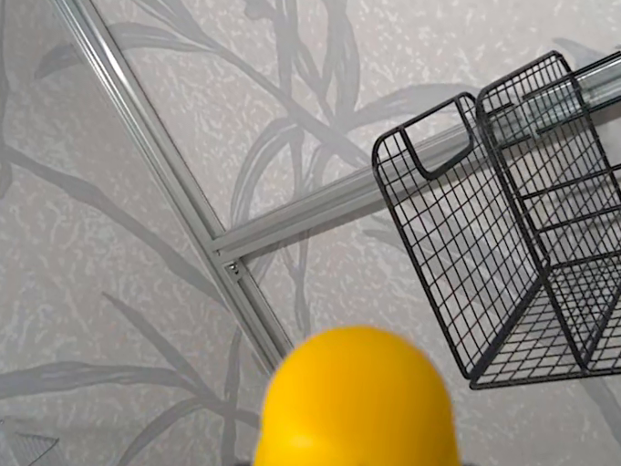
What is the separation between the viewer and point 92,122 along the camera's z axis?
2.557ft

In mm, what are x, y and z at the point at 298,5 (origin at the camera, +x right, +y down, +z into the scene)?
(-12, -218, 604)

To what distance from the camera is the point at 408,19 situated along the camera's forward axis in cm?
54.5

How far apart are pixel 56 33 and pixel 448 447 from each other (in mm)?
813

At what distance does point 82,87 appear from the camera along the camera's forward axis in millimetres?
779

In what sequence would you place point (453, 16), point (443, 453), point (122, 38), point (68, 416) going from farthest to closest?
point (122, 38)
point (68, 416)
point (453, 16)
point (443, 453)

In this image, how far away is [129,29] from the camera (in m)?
0.759

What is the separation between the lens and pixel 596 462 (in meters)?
0.671

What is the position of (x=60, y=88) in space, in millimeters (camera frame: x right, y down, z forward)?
(-305, -171, 761)

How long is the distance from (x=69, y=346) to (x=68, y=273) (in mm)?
75

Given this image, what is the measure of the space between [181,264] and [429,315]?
0.326 meters

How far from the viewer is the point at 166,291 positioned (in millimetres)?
802

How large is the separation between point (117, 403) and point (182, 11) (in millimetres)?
420

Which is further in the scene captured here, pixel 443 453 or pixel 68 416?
pixel 68 416

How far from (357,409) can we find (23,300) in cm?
69.6

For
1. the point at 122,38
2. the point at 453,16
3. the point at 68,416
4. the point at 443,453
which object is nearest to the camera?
the point at 443,453

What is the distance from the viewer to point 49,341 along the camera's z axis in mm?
703

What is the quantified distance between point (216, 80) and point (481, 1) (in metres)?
0.338

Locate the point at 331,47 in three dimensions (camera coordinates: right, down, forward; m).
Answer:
(0.022, -0.178, 0.607)

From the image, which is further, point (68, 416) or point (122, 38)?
point (122, 38)

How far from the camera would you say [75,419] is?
0.706 meters

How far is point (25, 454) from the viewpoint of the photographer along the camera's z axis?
0.669 meters
